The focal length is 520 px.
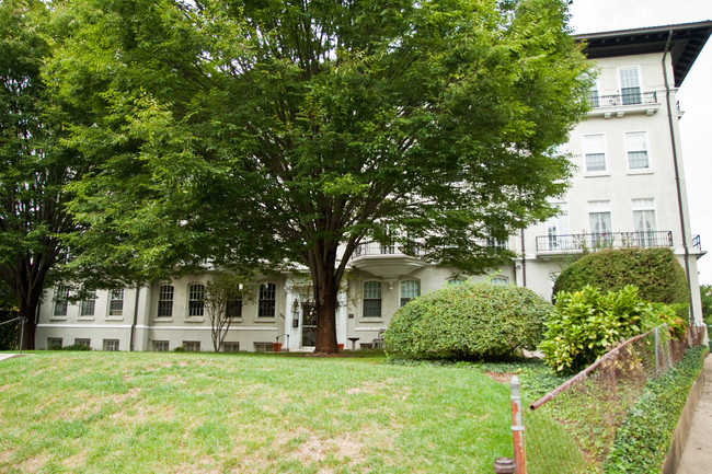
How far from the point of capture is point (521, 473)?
124 inches

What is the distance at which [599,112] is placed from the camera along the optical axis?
2645 cm

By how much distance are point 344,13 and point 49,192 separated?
1166 cm

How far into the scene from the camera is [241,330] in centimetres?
2684

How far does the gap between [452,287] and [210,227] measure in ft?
20.3

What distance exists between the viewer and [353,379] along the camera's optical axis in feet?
25.3

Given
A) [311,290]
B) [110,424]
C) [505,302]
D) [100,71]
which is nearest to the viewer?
[110,424]

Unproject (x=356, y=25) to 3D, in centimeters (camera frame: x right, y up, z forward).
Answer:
(1, 478, 1184)

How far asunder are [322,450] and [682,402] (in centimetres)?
571

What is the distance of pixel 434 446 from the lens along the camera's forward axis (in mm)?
5473

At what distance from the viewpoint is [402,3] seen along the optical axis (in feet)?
36.9

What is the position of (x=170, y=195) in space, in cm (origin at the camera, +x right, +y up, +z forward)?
(-413, 93, 1163)

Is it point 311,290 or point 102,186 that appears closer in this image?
point 102,186

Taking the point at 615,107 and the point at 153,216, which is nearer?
the point at 153,216

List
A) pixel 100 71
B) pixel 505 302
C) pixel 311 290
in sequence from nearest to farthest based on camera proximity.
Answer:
pixel 505 302 → pixel 100 71 → pixel 311 290

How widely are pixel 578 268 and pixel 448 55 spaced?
334 inches

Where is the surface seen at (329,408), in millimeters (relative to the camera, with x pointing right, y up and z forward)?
(-327, -2098, 6383)

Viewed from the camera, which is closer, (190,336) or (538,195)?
(538,195)

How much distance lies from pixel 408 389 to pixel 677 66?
28424 millimetres

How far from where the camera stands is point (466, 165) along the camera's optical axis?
12930 mm

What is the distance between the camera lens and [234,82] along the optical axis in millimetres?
11898

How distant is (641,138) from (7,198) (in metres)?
27.8

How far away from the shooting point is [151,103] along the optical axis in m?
11.3
